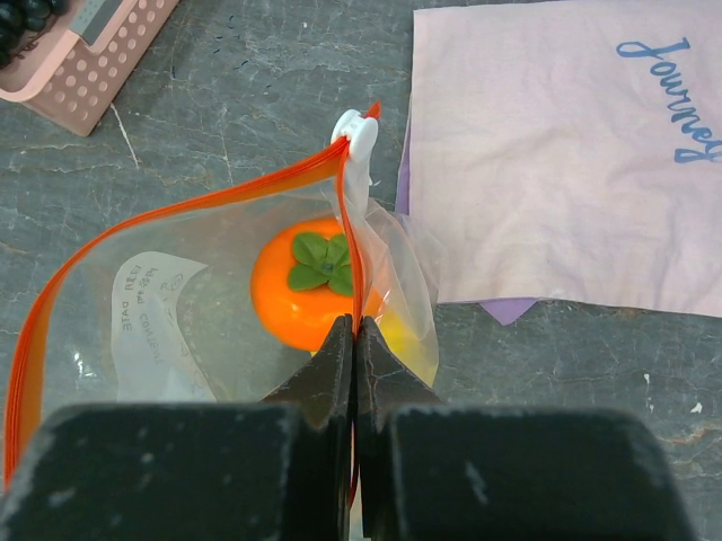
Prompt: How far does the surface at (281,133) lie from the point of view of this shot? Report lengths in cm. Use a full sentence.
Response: The estimated depth of the surface at (281,133) from the camera is 38 cm.

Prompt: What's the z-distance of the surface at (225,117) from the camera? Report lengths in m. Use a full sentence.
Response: The camera is separated from the surface at (225,117) by 0.39 m.

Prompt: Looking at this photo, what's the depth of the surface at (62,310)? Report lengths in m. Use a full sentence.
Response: The camera is separated from the surface at (62,310) by 0.36 m.

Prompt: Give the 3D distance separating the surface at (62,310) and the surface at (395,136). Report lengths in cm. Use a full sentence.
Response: Measured in 3D, the distance from the surface at (62,310) to the surface at (395,136) is 32 cm.

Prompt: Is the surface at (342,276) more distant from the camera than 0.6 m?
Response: No.

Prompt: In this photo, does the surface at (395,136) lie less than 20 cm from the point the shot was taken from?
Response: No.

